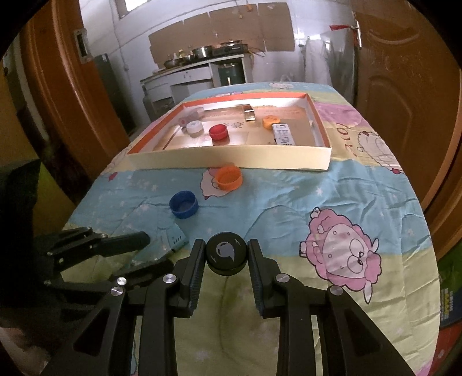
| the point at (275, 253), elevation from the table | 0.000 meters |
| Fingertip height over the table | 0.019 meters |
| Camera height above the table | 0.137 meters |
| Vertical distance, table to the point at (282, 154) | 0.022 meters |
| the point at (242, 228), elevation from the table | 0.000 meters |
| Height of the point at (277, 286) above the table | 0.052 meters |
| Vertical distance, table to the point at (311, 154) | 0.024 meters |
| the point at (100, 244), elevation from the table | 0.036 meters |
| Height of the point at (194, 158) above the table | 0.016 meters |
